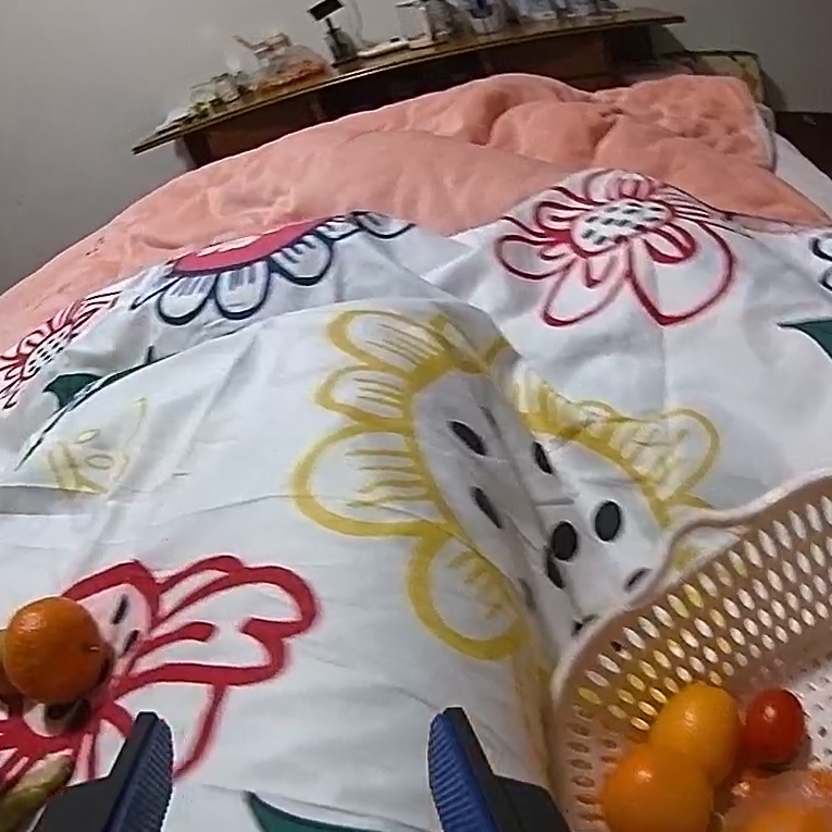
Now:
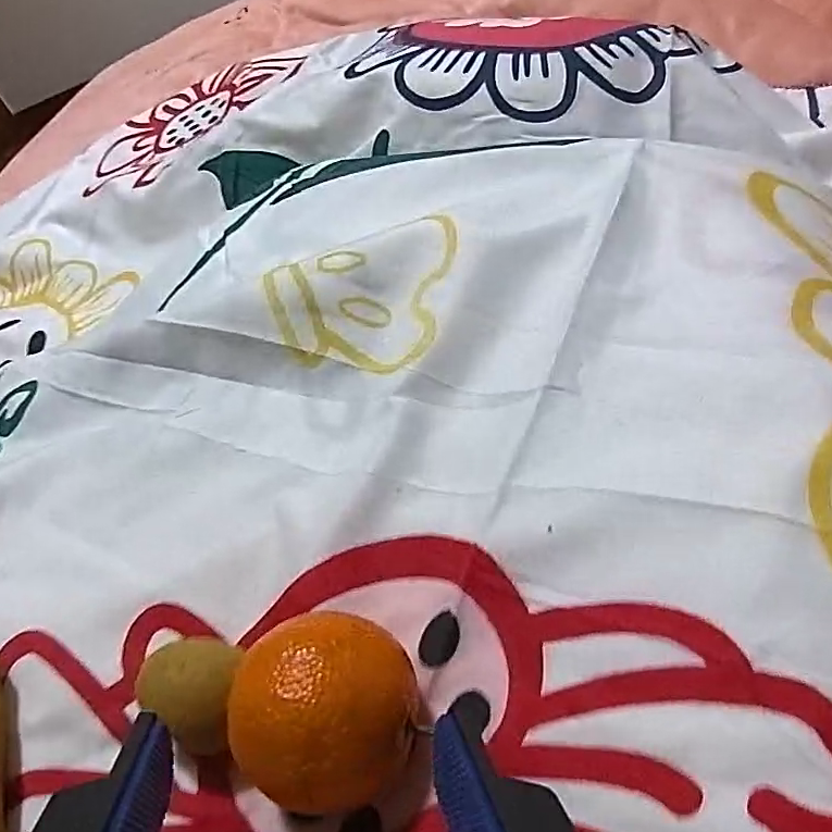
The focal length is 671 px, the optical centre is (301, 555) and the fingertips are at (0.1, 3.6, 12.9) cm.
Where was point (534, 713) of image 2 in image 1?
[153, 626]
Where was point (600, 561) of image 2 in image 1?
[188, 547]
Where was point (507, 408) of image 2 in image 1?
[159, 492]
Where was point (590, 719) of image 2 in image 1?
[174, 618]
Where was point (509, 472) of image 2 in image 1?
[152, 520]
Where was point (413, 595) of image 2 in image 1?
[109, 595]
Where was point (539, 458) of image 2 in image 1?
[167, 509]
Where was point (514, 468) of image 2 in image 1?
[154, 517]
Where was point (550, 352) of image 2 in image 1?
[180, 457]
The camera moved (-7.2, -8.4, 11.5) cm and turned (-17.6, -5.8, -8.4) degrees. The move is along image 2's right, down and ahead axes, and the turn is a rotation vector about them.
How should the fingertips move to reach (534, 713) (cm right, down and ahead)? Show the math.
In image 1: (153, 626)
Lens distortion: noticeable, but triangulation still works here
With the camera's turn undone = (153, 626) rotated by (17.6, 5.8, 8.4) degrees = (228, 401)
Disparity in y = 401 - 713 = -312 px
Pixels from centre = 401 - 555 = -154 px
Depth = (focal length * move down - pixels from centre * move ahead) / disparity = (671 * (-8.4) - (-154) * 11.5) / (-312) = (-5636.4 - (-1771)) / (-312) = -3865.4 / (-312) = 12.4 cm
Right of the camera ~ 4.6 cm
Down from the camera ~ 3.1 cm
From the fingertips = (right, down, depth) - fingertips = (4.6, 3.1, 12.4) - (0.1, 3.6, 12.9) = (4.5, -0.5, -0.5) cm
Between the fingers? maybe
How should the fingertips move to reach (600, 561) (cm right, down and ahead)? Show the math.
In image 1: (188, 547)
Lens distortion: too large to triangulate
Estimated depth ~ 12.5 cm
Right of the camera ~ 6.0 cm
Down from the camera ~ 0.1 cm
From the fingertips = (right, down, depth) - fingertips = (6.0, 0.1, 12.5) - (0.1, 3.6, 12.9) = (5.9, -3.5, -0.4) cm
Between the fingers? no
